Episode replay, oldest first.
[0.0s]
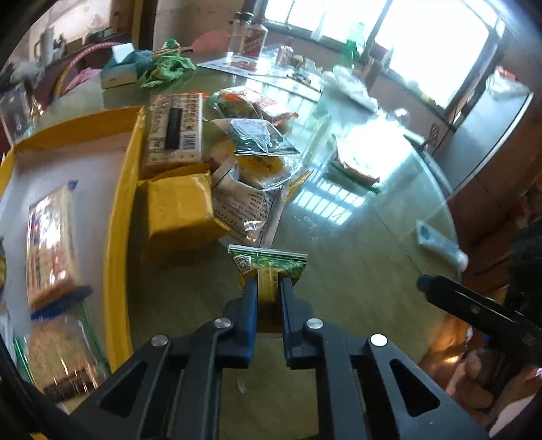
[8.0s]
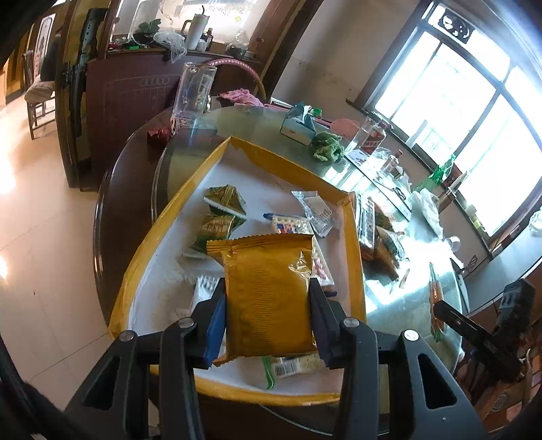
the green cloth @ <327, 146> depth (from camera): 20.3 inches
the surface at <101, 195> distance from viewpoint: 9.3 inches
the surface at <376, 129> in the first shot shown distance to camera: 17.5 inches
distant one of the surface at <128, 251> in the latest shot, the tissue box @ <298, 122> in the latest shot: the tissue box @ <298, 122> in the latest shot
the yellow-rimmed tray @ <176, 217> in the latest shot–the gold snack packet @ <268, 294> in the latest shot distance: 6.3 inches
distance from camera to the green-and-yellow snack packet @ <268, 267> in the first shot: 4.9 inches
